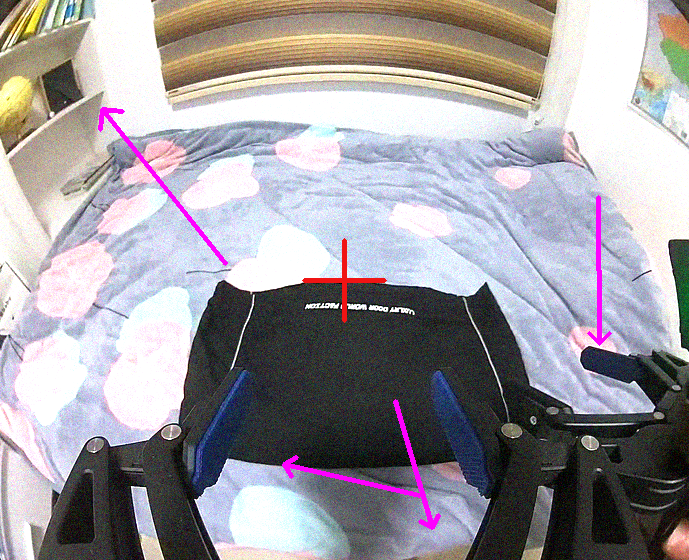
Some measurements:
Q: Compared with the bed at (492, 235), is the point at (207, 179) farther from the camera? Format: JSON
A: {"result": true}
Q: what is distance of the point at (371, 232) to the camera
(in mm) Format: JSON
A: {"result_mm": 685}
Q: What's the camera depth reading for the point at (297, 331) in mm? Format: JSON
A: {"result_mm": 431}
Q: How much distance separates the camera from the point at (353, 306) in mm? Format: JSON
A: {"result_mm": 455}
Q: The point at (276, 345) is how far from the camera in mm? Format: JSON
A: {"result_mm": 420}
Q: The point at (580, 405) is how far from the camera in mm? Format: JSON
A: {"result_mm": 397}
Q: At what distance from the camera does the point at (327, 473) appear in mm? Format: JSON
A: {"result_mm": 334}
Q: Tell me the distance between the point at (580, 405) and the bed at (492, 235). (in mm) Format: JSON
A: {"result_mm": 472}
